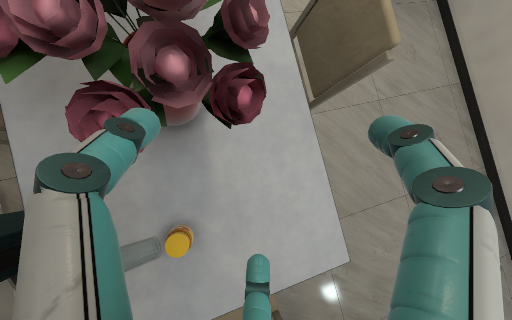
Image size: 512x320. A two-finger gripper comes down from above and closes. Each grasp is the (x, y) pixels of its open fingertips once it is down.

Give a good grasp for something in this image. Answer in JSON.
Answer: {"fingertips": [[163, 234], [195, 245]]}

